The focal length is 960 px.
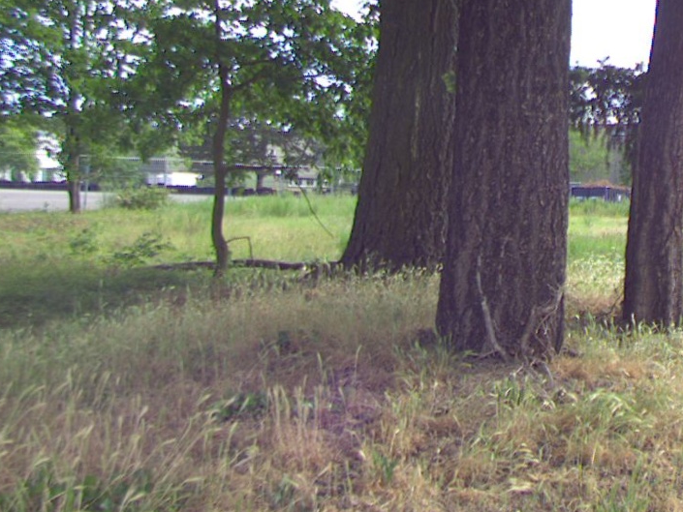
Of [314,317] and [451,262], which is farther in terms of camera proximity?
[314,317]

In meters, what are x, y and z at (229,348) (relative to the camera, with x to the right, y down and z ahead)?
(-0.63, 0.52, 5.79)

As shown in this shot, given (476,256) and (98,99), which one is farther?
(98,99)

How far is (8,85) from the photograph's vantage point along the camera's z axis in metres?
26.2

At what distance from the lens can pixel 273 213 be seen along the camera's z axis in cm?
3060

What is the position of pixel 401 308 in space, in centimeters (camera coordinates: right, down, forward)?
(45, 37, 700)

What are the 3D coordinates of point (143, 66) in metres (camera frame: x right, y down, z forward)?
(-2.02, -1.91, 10.30)

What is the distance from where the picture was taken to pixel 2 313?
316 inches

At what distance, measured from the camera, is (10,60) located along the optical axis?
25.3 metres

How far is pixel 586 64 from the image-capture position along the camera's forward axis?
7.66m

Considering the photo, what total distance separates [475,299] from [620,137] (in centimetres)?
317

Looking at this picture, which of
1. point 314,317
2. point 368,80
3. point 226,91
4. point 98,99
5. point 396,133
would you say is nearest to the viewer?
point 314,317

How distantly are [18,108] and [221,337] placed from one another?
20.0 m

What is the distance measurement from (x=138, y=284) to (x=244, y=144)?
2.35 metres

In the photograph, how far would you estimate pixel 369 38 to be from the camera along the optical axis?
970 centimetres

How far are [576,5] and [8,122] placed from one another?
23.6 m

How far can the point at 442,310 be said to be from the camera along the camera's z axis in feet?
19.1

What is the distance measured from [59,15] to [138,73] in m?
15.5

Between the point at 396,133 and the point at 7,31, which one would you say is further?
the point at 7,31

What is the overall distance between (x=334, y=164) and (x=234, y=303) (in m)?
4.88

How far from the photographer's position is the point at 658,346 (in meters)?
6.40

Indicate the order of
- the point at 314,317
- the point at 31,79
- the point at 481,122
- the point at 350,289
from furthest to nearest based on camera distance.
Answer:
1. the point at 31,79
2. the point at 350,289
3. the point at 314,317
4. the point at 481,122

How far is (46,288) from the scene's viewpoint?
29.6ft
